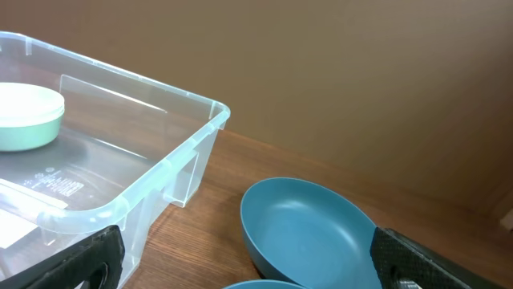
whats the distance to the blue bowl near x=309, y=231 from the gripper fingers Something like 31 cm.
